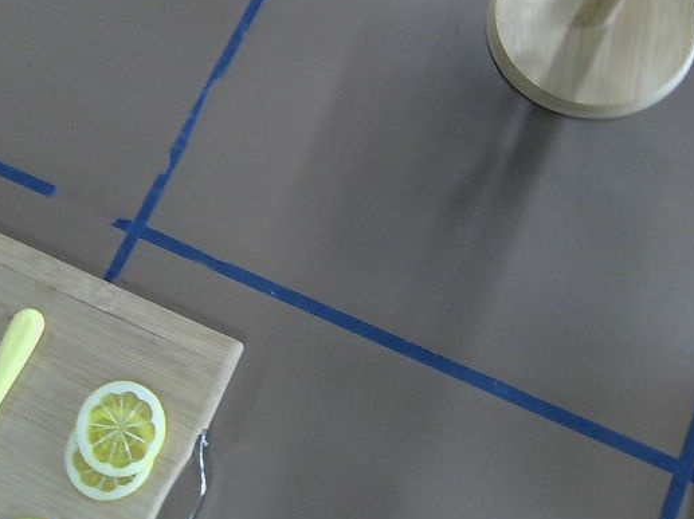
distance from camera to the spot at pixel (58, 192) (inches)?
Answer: 18.2 inches.
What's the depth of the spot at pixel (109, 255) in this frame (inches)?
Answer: 17.6 inches.
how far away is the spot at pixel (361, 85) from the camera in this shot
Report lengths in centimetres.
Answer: 46.7 centimetres.
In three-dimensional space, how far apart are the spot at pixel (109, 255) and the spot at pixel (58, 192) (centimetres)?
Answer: 6.6 centimetres.
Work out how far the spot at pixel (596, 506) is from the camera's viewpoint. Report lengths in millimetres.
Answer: 392 millimetres.
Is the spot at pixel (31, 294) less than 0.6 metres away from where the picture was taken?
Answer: Yep.
